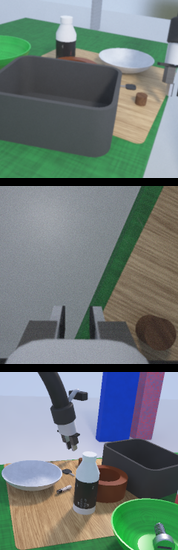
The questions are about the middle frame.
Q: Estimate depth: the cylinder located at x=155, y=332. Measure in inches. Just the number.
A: 6.6
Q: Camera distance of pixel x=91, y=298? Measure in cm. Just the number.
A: 83.1
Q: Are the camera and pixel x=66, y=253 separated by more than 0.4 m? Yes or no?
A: Yes
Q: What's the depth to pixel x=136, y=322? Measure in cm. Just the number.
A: 18.8
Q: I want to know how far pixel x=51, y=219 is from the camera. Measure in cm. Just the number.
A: 83.0
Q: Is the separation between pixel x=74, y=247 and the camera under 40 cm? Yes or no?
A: No
